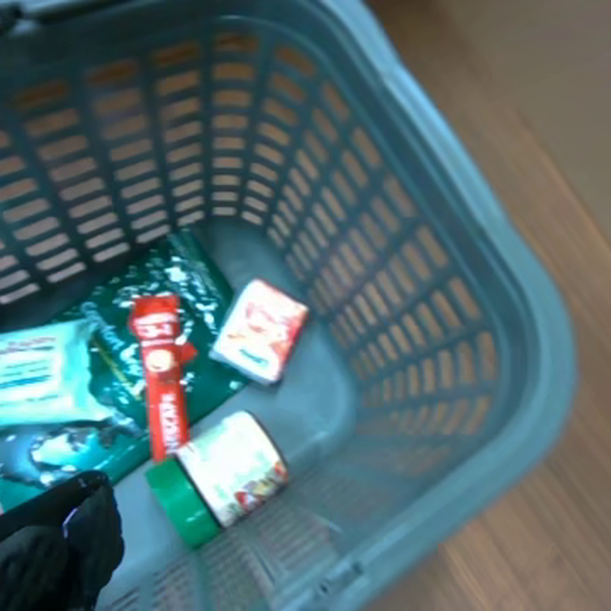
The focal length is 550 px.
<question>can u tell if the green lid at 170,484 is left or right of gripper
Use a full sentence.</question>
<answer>With the gripper as reference, the green lid at 170,484 sits to the left.</answer>
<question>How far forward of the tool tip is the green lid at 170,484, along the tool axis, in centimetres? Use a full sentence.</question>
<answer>Depth-wise, along the approach, the green lid at 170,484 lies in front of the fingers by 21.7 centimetres.</answer>
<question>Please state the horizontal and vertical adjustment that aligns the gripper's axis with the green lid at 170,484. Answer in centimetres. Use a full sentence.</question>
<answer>To center the green lid at 170,484 on the tool axis, the gripper moves 15.0 centimetres to the left and 20.7 centimetres down.</answer>
